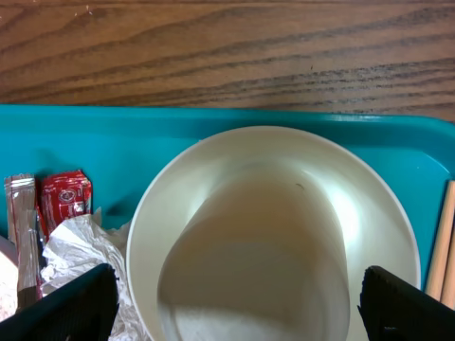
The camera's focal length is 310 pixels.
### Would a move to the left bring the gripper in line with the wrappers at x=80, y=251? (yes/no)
Yes

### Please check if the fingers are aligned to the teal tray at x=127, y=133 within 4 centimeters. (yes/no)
No

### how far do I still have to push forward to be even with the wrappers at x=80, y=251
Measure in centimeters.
3.7 centimeters from the fingertips.

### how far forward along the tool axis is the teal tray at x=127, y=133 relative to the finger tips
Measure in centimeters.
Estimated 10.0 centimeters.

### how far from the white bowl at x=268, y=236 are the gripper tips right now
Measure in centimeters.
About 2.2 centimeters.

